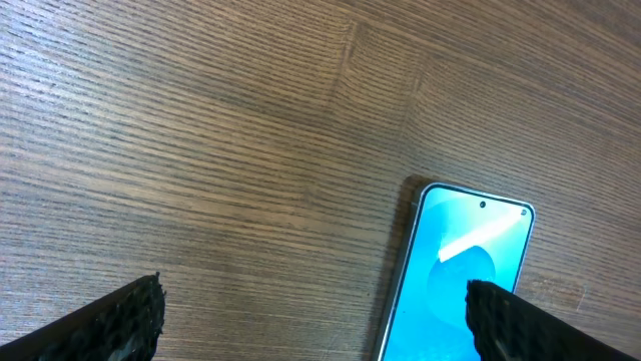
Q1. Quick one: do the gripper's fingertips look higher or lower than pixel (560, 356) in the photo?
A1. higher

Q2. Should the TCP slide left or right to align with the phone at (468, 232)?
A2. right

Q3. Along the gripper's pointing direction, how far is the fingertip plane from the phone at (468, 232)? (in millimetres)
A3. 61

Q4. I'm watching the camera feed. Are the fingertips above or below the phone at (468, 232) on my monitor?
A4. below

